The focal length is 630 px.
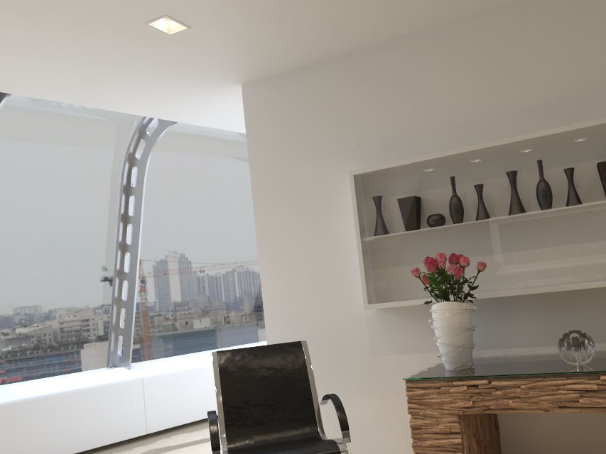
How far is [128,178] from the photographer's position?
658cm

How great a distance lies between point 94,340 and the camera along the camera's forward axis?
656 cm

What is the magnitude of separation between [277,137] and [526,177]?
1.86 m

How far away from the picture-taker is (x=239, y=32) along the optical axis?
12.9ft

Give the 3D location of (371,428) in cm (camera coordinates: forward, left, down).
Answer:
(418, -46, 135)

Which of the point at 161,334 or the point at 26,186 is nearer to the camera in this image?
the point at 26,186

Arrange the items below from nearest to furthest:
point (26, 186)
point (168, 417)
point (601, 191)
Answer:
1. point (601, 191)
2. point (26, 186)
3. point (168, 417)

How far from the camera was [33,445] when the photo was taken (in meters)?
5.53

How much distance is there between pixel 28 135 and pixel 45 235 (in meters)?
0.95

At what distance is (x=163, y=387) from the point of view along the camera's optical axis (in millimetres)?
6561

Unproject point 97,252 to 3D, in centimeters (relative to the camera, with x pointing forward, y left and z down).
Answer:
(646, 208, 26)

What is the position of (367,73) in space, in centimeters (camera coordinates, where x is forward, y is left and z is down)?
(433, -44, -105)

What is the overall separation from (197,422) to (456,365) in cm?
438

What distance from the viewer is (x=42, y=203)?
19.7 ft

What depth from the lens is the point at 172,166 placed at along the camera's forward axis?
696cm

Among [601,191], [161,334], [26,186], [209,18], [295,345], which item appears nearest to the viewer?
[601,191]

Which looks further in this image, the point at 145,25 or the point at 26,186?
the point at 26,186

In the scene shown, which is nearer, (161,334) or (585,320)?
(585,320)

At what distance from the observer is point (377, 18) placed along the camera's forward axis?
155 inches

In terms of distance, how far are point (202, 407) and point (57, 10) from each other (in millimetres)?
4656

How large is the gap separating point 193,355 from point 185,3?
4.66 m

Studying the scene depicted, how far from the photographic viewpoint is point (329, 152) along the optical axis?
445 centimetres

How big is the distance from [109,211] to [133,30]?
10.0 ft
